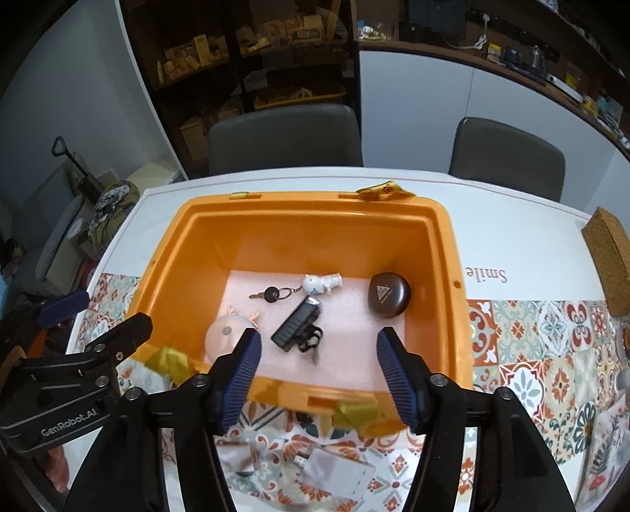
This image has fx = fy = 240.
<question>Tell me how far into the scene point 280,214 sits, measured from the camera. Measure in inches. Just the number.</question>
<answer>9.7</answer>
<question>Figure out whether point 491,434 or point 315,427 is nearer the camera.</question>
<answer>point 491,434</answer>
<question>I'd like the distance from the camera to point 494,173. Measure in inches. Just the number.</question>
<answer>16.8</answer>
<question>Under 4 in from the camera, point 442,386? (yes/no)</question>
<answer>yes</answer>
<question>Check whether the distance from the camera to point 497,259 is below 7 in. (yes/no)</question>
<answer>no</answer>
<question>How far away does point 448,283 sit from the point where this was shot (inches)? Just the number.</question>
<answer>6.7</answer>
